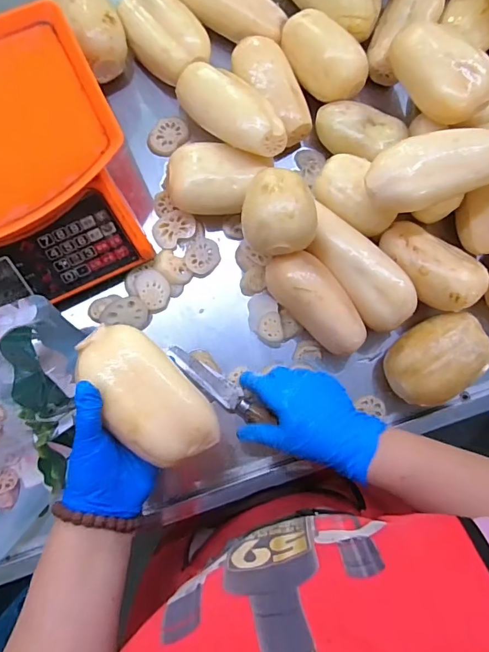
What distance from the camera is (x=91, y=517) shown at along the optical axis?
0.370m

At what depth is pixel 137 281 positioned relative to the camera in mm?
530

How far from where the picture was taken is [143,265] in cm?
53.5

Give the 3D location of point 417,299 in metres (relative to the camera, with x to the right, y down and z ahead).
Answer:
(0.202, -0.032, 0.498)

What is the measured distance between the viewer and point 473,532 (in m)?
0.251

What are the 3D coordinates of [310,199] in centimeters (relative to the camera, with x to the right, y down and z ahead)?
(7.0, -13.5, 44.8)

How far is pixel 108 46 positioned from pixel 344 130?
306 millimetres

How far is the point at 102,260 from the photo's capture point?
0.508m

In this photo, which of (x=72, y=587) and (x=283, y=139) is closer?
(x=72, y=587)

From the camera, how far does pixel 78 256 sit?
49.8 cm

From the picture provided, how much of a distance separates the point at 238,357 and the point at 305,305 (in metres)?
0.111

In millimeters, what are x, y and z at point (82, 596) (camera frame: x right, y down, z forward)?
(-125, 207, 354)

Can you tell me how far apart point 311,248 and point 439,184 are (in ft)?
0.500

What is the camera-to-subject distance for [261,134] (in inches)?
18.44

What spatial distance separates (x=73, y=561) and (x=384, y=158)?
0.479 meters

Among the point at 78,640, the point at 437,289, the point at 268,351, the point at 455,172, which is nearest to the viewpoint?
the point at 78,640

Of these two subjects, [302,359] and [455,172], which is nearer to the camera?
[455,172]

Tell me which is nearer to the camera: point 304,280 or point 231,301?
point 304,280

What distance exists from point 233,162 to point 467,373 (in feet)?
1.185

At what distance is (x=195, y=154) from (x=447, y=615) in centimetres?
46.8

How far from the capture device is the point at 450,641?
0.202m

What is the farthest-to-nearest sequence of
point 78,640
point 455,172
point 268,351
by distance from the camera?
point 268,351, point 455,172, point 78,640

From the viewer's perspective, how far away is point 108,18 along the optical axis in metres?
0.500
